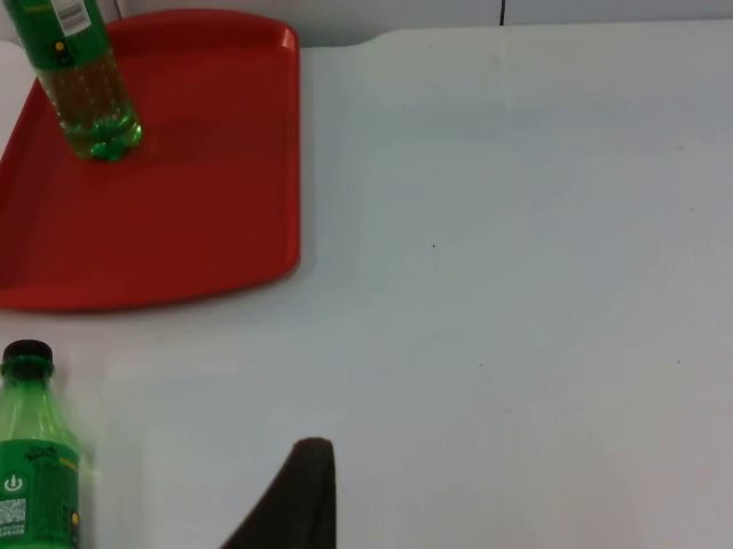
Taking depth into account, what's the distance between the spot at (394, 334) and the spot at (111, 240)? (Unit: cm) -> 24 cm
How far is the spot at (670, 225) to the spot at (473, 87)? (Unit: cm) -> 23 cm
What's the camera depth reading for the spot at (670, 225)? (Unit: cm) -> 53 cm
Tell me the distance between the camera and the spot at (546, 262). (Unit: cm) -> 51 cm
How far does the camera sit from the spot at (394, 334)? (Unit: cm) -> 48 cm
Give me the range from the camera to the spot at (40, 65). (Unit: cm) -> 53 cm
